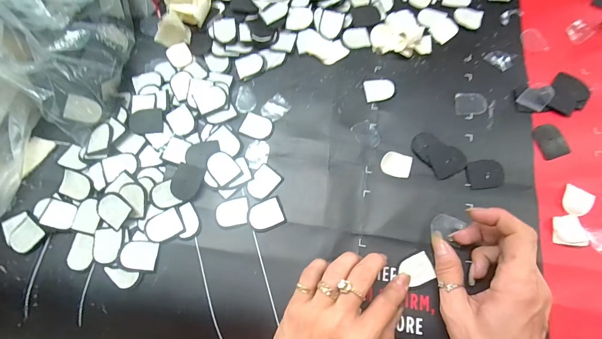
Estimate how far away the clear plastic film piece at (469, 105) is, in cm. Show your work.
Opposite edges: (454, 104), (488, 104)
Real size ≈ 3.4 cm
Size in the image = 488 - 454 = 34 px
Focal length ≈ 310 px
Distance from the camera = focal length × real size / size in the image = 310 × 3.4 / 34 = 31.0 cm
